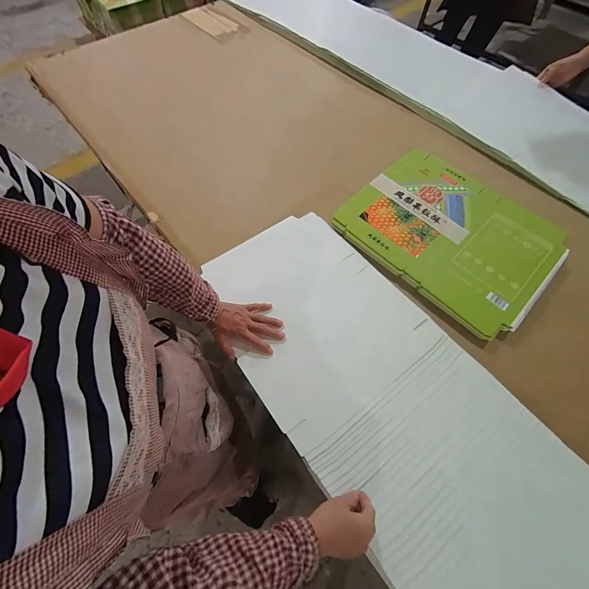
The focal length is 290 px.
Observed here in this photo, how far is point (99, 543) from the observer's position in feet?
0.63

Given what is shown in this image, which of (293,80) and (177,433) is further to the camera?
(293,80)

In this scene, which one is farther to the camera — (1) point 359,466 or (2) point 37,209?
(1) point 359,466

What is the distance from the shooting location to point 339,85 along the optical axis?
3.718 feet

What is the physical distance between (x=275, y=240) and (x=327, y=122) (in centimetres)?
83.5

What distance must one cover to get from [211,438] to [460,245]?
2.329 feet

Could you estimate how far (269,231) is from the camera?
74.9cm

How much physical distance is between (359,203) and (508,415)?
1.876 ft

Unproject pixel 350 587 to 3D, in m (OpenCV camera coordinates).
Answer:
(0.194, 1.020, 1.000)

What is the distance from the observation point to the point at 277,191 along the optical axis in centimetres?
157.7

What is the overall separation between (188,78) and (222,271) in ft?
3.65

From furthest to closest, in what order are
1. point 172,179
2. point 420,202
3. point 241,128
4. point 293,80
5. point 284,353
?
point 172,179 → point 241,128 → point 293,80 → point 420,202 → point 284,353

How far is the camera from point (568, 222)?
31.66 inches

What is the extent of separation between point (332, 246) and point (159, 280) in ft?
1.38

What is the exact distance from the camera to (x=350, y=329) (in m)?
0.69

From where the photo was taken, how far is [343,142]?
1.30 m

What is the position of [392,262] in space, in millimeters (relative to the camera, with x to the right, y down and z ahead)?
(238, -78, 703)

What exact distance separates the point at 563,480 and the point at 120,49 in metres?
1.96

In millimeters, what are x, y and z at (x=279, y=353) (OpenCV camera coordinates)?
(-36, 144, 702)

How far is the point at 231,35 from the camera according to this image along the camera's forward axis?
50.52 inches

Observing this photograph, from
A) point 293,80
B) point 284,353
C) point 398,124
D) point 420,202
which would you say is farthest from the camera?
point 293,80

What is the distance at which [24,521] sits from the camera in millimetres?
162

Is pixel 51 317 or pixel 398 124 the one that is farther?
pixel 398 124
